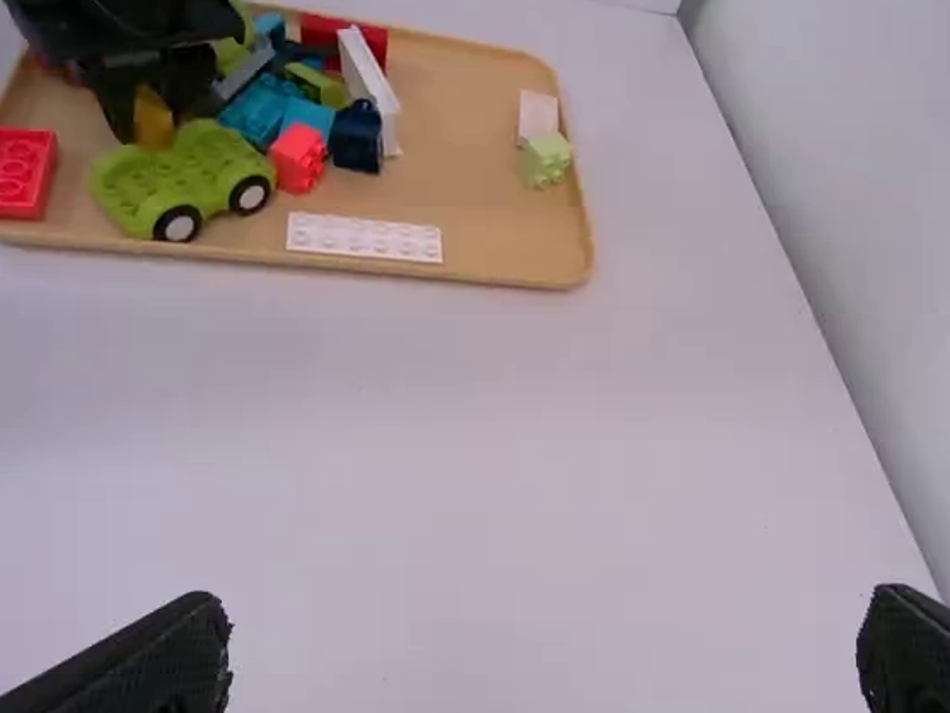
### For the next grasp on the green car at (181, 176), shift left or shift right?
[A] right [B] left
[B] left

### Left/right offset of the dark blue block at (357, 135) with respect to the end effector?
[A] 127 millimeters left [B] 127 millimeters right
[A] 127 millimeters left

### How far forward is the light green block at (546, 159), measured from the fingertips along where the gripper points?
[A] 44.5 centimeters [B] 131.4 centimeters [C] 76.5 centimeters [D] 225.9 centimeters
[A] 44.5 centimeters

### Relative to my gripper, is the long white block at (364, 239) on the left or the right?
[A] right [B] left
[B] left

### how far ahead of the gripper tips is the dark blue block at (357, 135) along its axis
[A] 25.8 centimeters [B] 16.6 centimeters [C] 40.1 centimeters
[C] 40.1 centimeters

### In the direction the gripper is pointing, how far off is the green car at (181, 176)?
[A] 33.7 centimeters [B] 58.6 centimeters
[A] 33.7 centimeters

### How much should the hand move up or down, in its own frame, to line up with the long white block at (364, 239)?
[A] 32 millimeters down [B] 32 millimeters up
[A] 32 millimeters down

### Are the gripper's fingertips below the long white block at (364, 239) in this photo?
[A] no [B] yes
[B] yes

